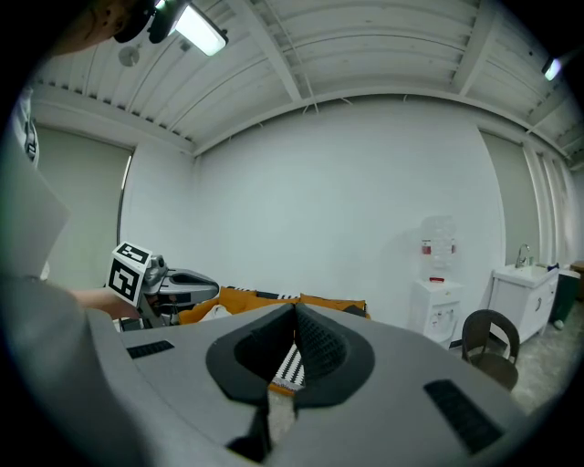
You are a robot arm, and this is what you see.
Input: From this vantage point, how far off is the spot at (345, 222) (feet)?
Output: 4.1 feet
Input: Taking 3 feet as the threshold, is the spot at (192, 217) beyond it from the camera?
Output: Yep
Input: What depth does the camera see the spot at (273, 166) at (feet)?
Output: 5.1 feet
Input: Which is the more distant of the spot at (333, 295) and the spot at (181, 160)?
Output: The spot at (181, 160)
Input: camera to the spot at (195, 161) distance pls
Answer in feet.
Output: 6.8 feet
